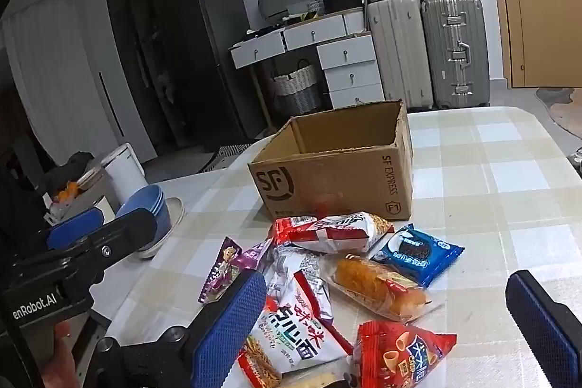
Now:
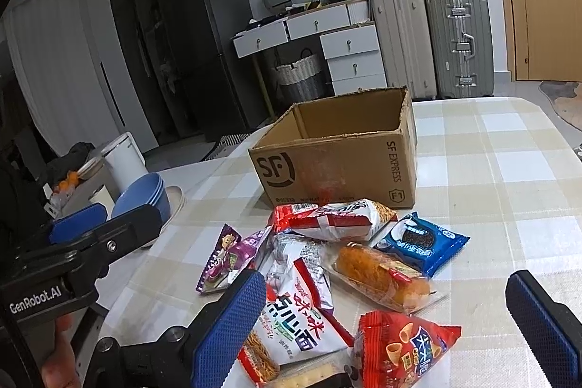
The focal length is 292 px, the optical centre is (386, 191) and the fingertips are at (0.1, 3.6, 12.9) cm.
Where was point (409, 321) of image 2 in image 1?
[405, 330]
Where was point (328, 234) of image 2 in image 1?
[327, 247]
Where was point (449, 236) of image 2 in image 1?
[444, 247]
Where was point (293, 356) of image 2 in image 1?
[294, 365]
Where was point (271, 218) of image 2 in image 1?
[271, 230]
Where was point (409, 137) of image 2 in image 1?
[405, 150]
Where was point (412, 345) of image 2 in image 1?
[408, 353]
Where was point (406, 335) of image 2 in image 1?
[402, 344]
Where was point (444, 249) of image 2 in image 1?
[440, 260]
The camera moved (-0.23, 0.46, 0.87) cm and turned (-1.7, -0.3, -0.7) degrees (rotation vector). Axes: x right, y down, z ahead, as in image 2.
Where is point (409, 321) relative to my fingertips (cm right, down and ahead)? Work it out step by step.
Same point in image 1: (405, 330)
Lens distortion: too large to triangulate
Estimated depth ≈ 18.5 cm
Right of the camera ≈ 1.6 cm
Down from the camera ≈ 8.9 cm
From the fingertips = (right, down, depth) - fingertips = (1.6, 8.9, 18.5) - (0.1, 3.6, 12.9) = (1.5, 5.3, 5.6) cm
Between the fingers? no
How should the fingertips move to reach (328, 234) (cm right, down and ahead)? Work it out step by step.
Same point in image 1: (327, 247)
Lens distortion: small
Corrected for the turn = (327, 247) rotated by (1.7, 0.3, 0.7) degrees = (328, 237)
Shift in y = 237 - 234 = 3 px, too small to triangulate
Estimated depth ≈ 27.5 cm
Right of the camera ≈ -5.5 cm
Down from the camera ≈ 4.2 cm
From the fingertips = (right, down, depth) - fingertips = (-5.5, 4.2, 27.5) - (0.1, 3.6, 12.9) = (-5.6, 0.6, 14.6) cm
Between the fingers? no
